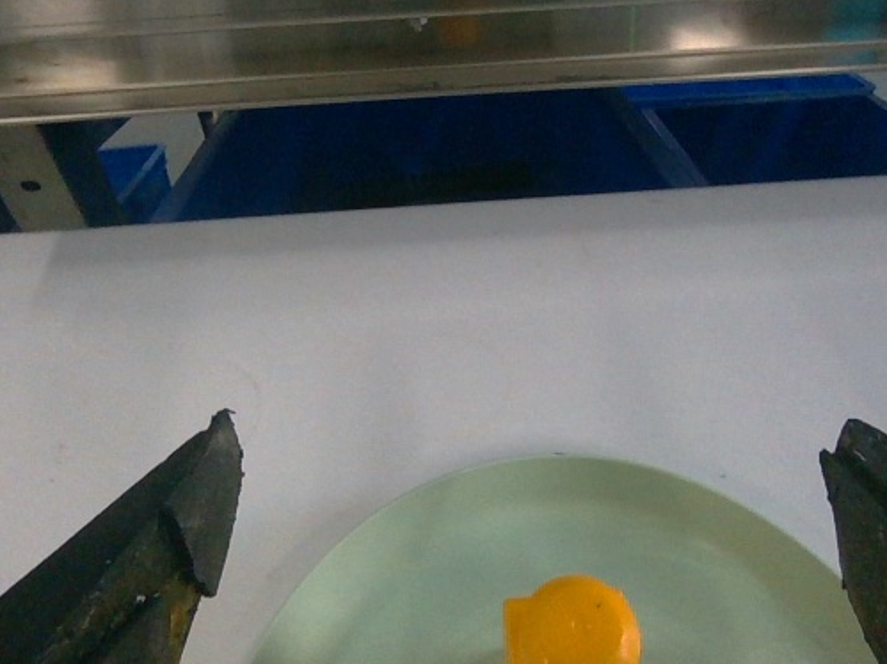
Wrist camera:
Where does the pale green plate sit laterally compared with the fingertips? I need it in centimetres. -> left: 2.8 cm
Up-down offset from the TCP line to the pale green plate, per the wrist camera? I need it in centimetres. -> down: 11.2 cm
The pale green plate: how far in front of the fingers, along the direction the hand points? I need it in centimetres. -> 5.2 cm
